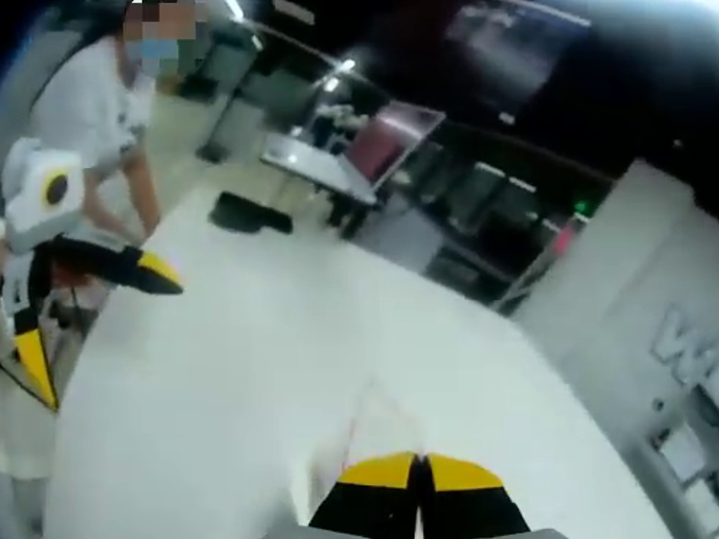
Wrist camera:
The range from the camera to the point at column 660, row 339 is 1.49 m.
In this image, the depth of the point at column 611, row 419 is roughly 1.59 m.
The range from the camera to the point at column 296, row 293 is 0.45 m.
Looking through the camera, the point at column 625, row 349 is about 1.72 m away.
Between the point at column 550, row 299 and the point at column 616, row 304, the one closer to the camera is the point at column 616, row 304.
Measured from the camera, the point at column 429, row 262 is 2.29 m away.
